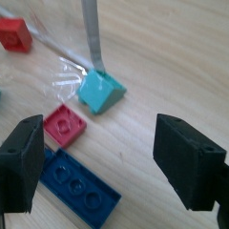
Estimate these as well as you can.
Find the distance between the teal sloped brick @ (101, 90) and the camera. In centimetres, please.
18.8 centimetres
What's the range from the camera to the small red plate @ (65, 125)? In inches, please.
7.4 inches
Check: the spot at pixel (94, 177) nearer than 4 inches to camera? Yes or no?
no
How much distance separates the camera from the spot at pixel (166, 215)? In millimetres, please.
169 millimetres
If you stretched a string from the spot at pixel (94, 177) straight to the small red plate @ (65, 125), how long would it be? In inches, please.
2.1 inches
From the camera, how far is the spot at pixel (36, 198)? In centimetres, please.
16.3 centimetres
